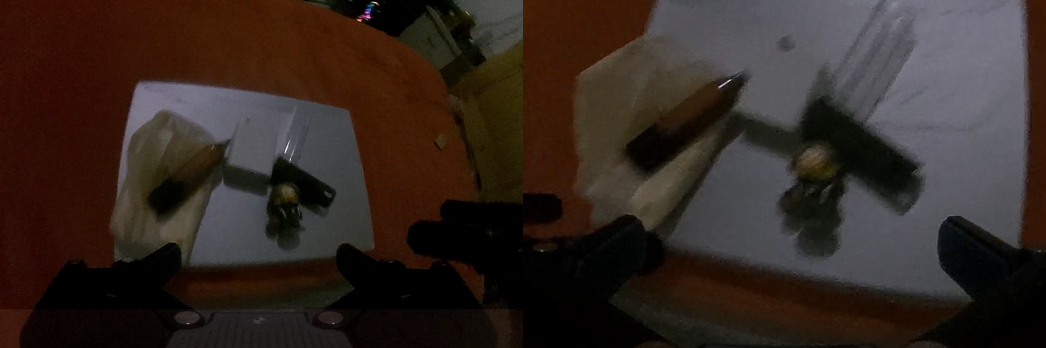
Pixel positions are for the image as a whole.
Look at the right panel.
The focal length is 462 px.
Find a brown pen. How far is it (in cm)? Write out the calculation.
Position in the image: (695, 115)
Endpoints: (677, 104), (701, 136)
Span in the image = sqrt((701 - 677)^2 + (136 - 104)^2) = 40 px
Actual span: about 3.4 cm
Distance from the camera = focal length * actual span / span in the image = 462 * 3.4 / 40 = 39.3 cm
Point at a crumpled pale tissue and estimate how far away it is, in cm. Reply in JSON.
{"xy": [608, 97], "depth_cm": 34.6}
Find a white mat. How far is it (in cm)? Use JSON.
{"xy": [969, 78], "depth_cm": 35.2}
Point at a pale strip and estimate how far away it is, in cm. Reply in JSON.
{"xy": [769, 326], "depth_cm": 35.5}
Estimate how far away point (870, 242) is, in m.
0.331
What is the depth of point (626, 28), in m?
0.514
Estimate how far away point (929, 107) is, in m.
0.353
